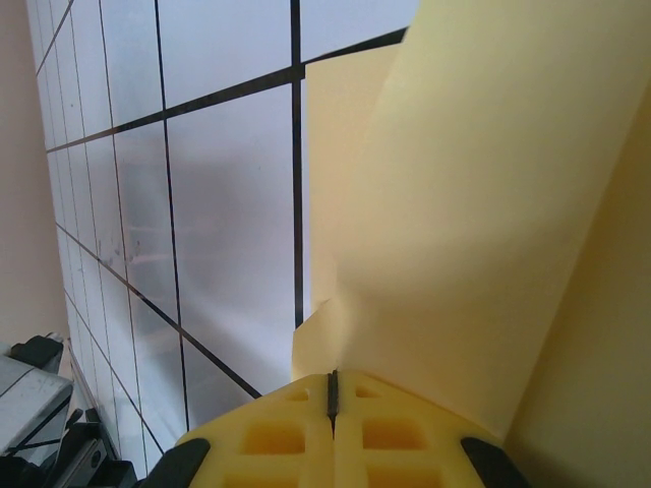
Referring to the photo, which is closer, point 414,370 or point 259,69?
point 414,370

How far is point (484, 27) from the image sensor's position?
2.41 inches

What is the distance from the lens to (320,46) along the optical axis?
91mm

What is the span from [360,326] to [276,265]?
0.040 metres

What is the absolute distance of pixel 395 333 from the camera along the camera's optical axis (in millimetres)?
79

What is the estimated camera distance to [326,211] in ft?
0.317

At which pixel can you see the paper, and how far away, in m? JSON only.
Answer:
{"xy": [488, 203], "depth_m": 0.062}

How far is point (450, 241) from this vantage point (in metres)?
0.068

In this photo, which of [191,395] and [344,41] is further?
[191,395]

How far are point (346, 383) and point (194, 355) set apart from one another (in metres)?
0.121

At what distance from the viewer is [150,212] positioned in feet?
0.686

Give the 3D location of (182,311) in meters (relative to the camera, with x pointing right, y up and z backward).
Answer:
(-0.067, -0.030, -0.188)

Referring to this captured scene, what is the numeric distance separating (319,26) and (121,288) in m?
0.258

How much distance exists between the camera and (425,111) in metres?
0.069

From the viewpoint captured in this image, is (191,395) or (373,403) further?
(191,395)

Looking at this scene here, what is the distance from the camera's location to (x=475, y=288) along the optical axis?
65 mm

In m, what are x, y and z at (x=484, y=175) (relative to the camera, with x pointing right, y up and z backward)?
(0.025, 0.011, -0.062)

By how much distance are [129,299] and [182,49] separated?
18.1 cm
